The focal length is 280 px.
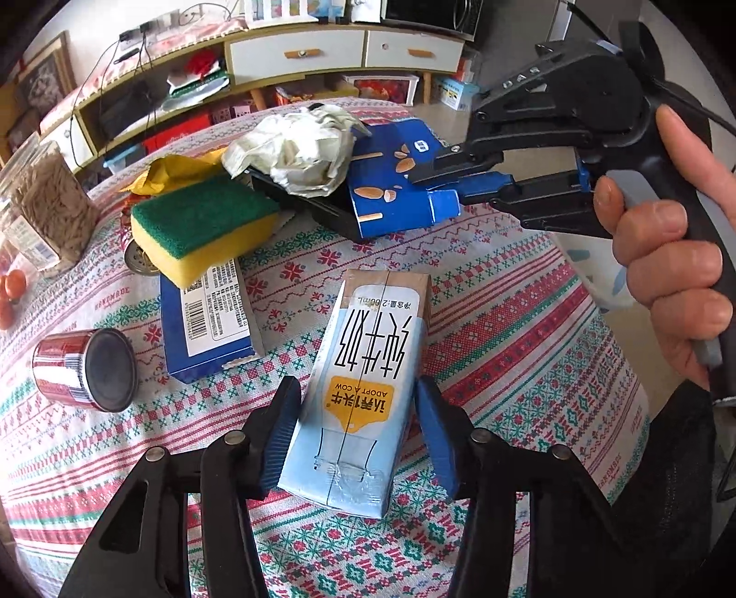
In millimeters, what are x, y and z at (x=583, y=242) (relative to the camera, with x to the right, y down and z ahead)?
(329, -101, 313)

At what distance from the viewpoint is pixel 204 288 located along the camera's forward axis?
16.3 centimetres

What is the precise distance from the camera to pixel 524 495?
131 mm

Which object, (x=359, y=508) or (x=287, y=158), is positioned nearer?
(x=359, y=508)

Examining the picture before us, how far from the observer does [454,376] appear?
0.566 feet

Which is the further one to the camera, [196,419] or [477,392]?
[477,392]

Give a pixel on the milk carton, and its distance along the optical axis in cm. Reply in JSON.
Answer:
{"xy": [364, 377], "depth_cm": 11.9}

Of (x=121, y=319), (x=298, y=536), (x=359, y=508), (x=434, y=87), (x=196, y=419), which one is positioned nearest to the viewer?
(x=359, y=508)

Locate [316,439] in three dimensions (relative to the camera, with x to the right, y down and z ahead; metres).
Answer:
(-0.018, 0.053, 0.109)

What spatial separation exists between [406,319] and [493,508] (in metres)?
0.093

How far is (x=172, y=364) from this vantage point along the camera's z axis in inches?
5.52

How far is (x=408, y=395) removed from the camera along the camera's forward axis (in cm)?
11.4

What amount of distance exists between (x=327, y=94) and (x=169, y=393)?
1.084m

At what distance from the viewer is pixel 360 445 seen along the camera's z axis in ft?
0.346

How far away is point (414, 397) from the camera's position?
0.383ft

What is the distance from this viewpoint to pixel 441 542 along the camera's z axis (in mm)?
122

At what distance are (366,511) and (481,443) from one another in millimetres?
57

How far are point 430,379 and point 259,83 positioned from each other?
110.6 centimetres
